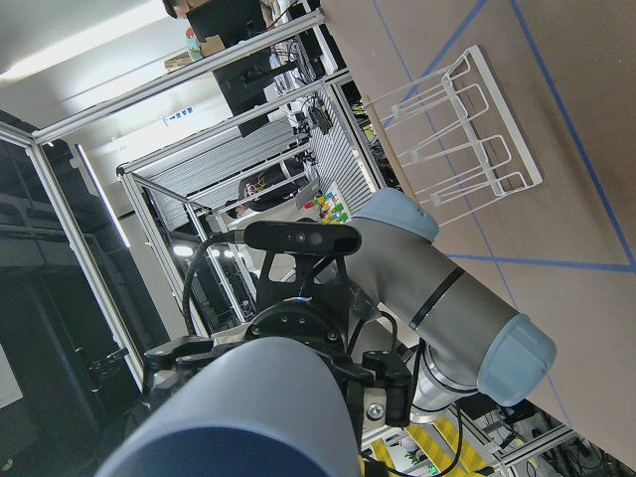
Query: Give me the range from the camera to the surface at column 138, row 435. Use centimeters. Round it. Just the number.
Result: 13
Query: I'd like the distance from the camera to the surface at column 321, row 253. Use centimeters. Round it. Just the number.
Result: 34
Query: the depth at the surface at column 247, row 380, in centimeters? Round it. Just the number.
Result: 15
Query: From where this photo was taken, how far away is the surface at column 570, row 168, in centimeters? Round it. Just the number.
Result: 60
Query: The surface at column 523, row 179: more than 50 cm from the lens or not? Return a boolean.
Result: True
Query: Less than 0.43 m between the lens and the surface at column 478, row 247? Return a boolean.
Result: False
